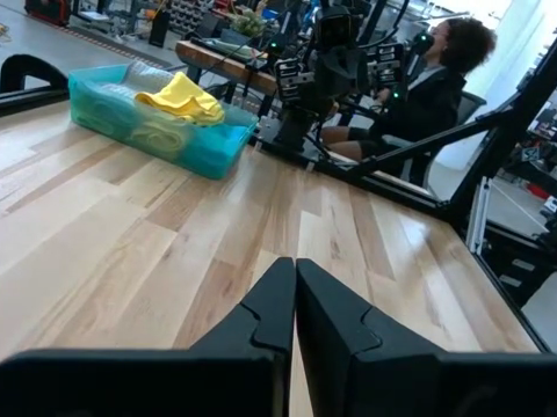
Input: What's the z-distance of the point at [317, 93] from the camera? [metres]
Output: 0.683 metres
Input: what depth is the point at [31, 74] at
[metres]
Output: 0.575 metres
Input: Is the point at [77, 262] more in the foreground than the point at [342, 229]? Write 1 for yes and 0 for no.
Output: 1
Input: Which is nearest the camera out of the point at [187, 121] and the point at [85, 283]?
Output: the point at [85, 283]
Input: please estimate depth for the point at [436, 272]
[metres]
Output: 0.556 metres
